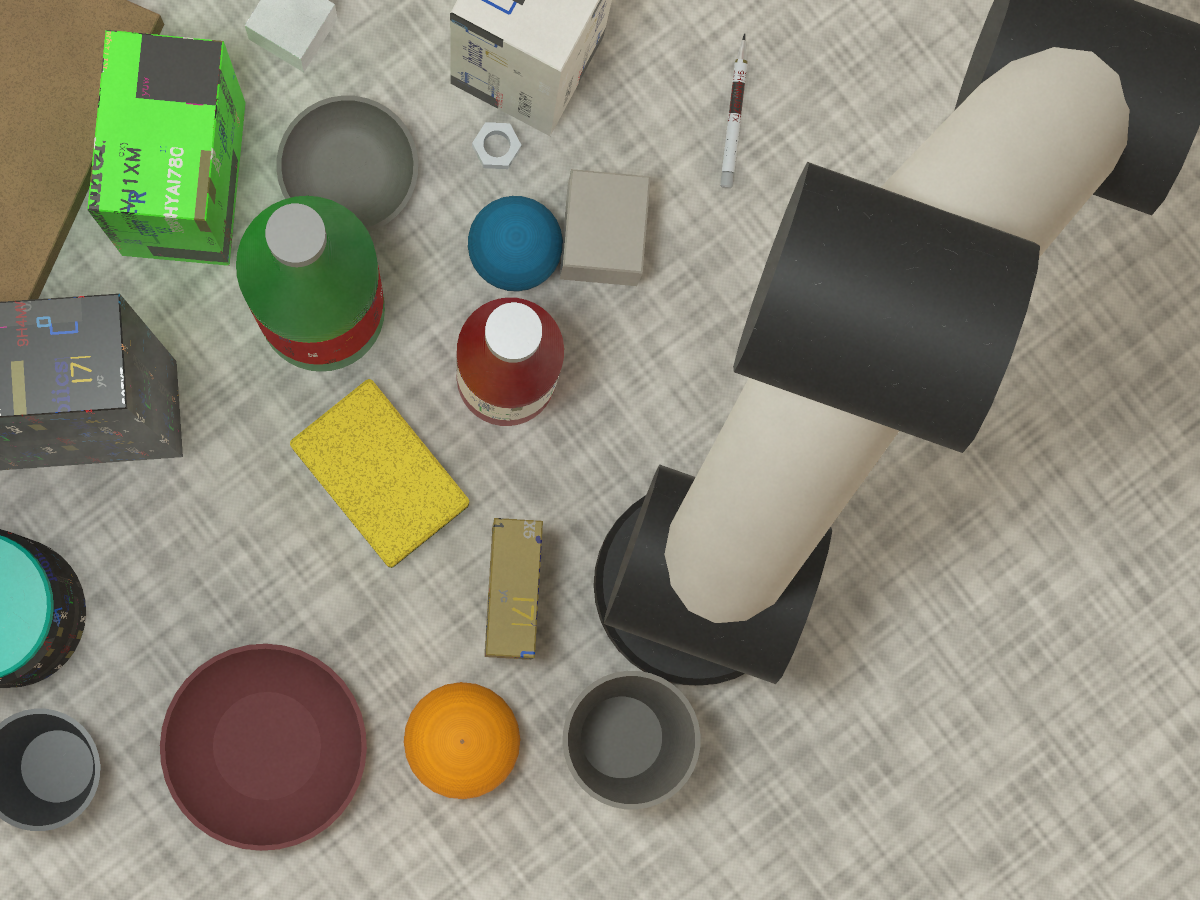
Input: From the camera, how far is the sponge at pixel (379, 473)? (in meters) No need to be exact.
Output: Approx. 1.8m.
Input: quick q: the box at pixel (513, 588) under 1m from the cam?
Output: No.
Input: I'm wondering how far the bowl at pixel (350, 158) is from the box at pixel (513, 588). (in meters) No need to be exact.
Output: Approx. 0.3m.
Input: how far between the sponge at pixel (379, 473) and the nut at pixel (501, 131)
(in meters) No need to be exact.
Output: Approx. 0.2m.
